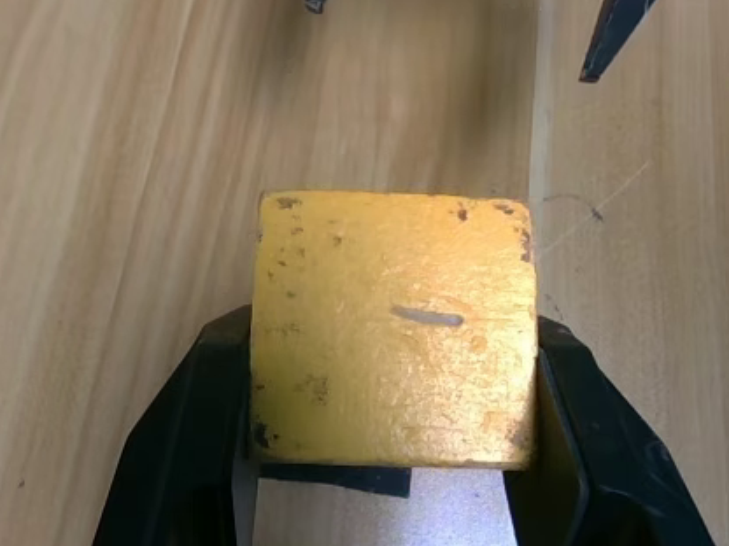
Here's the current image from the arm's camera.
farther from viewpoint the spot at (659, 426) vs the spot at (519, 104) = spot at (519, 104)
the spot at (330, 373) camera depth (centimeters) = 10
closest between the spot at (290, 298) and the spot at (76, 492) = spot at (290, 298)
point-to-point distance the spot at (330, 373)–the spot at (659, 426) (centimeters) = 16
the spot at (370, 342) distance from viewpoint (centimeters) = 10
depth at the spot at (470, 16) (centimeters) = 28
